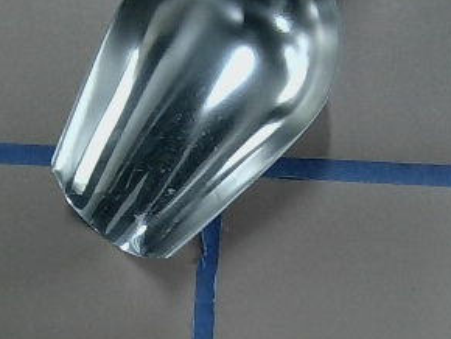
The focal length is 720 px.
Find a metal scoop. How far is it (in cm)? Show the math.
Location: (213, 69)
Edge pixels: (116, 12), (318, 113)
Apparent size = sqrt((318 - 116)^2 + (113 - 12)^2) = 226 px
True size ≈ 9.7 cm
Depth = focal length * true size / apparent size = 720 * 9.7 / 226 = 30.9 cm
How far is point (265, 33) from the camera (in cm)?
31.1
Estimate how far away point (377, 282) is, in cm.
33.4
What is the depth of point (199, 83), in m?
0.317
